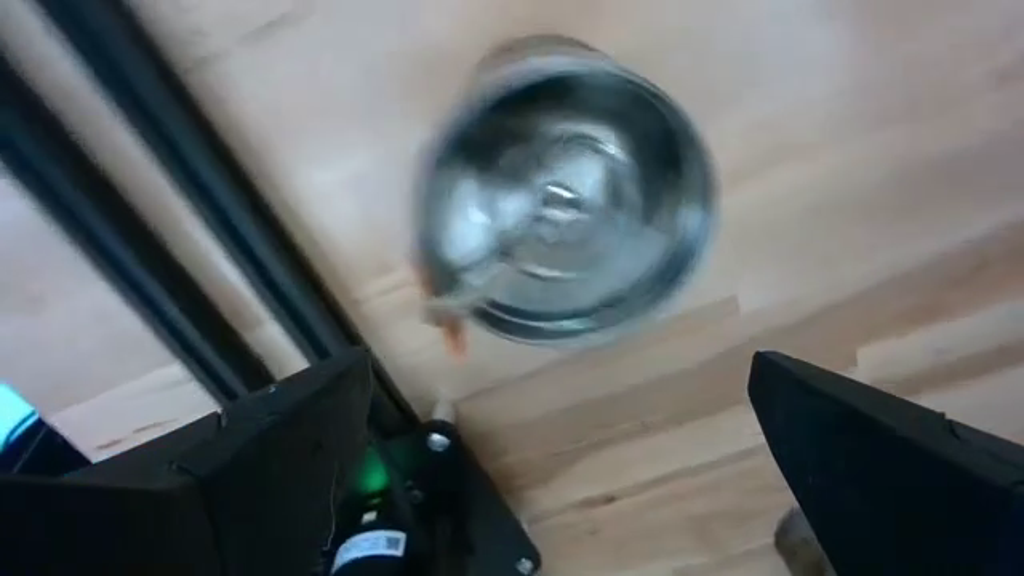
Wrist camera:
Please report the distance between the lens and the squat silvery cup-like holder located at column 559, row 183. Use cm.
12.8 cm

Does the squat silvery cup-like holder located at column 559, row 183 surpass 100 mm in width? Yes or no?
no

